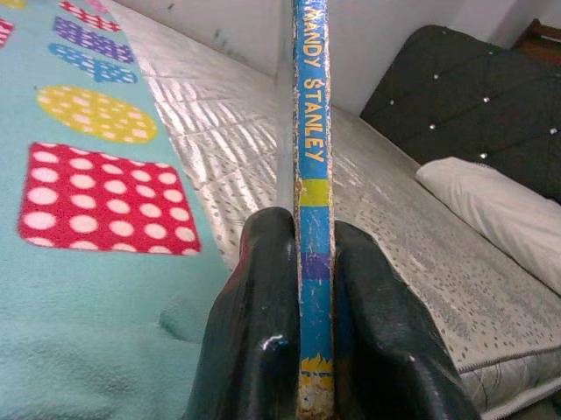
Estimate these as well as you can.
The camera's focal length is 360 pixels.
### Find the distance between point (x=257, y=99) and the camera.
95.7 cm.

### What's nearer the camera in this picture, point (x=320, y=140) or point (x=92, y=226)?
Point (x=320, y=140).

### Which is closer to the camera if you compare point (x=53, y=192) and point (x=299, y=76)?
Point (x=299, y=76).

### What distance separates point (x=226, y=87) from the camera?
89.6 cm.

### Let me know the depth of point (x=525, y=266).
93.5 cm.

